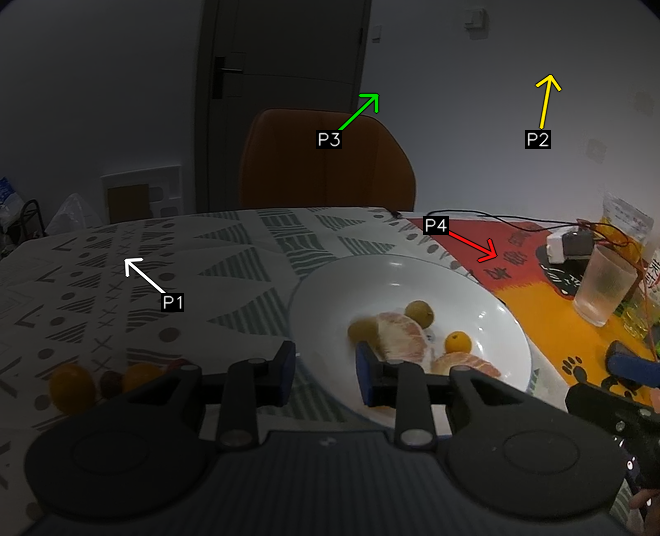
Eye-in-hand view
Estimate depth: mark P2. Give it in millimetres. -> 553
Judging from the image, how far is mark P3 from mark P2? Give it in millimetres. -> 1000
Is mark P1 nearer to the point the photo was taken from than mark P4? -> Yes
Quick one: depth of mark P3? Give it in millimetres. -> 1398
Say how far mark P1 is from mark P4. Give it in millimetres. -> 558
